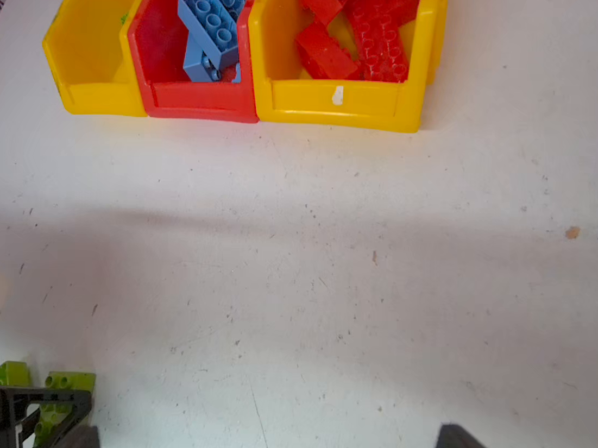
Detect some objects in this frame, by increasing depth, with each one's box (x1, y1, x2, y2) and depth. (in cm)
- red toy brick: [295, 23, 361, 80]; 27.8 cm
- blue toy brick: [184, 33, 221, 83]; 33.3 cm

